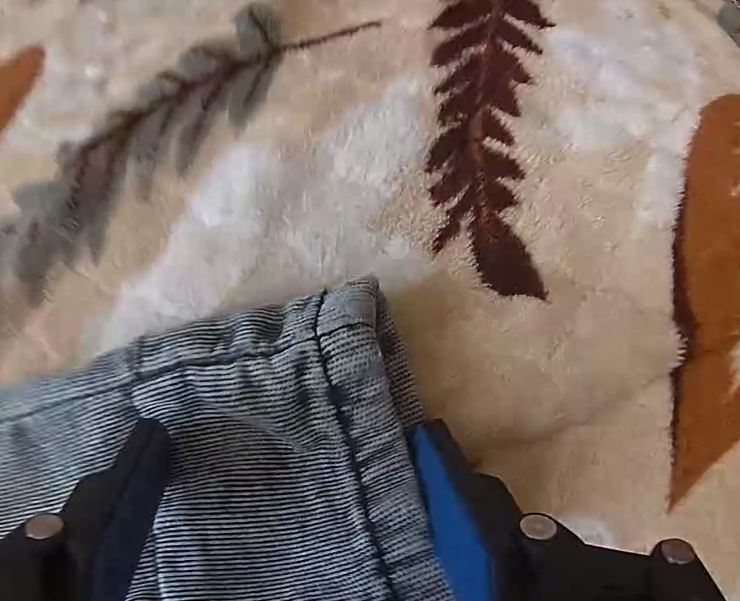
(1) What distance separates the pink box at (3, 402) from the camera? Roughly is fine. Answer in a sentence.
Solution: I can't answer that: there isn't a pink box in the photo.
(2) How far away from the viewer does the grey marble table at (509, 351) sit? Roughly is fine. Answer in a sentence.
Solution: The camera can't see the grey marble table from here.
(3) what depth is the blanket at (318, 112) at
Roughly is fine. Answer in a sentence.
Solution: The estimated depth of the blanket at (318, 112) from the camera is 15 centimetres.
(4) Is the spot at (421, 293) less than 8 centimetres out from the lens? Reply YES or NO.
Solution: NO.
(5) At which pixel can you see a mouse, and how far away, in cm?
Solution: I don't see any mouse in this image.
